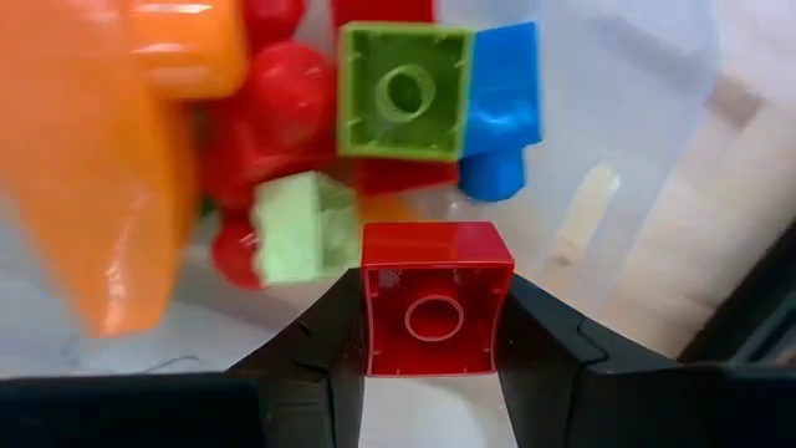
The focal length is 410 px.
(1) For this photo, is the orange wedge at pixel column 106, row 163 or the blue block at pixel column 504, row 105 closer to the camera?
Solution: orange wedge
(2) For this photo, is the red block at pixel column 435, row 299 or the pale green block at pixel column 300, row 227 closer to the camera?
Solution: red block
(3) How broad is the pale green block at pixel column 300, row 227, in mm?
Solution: 32
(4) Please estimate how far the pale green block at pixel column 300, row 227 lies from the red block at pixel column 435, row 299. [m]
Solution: 0.052
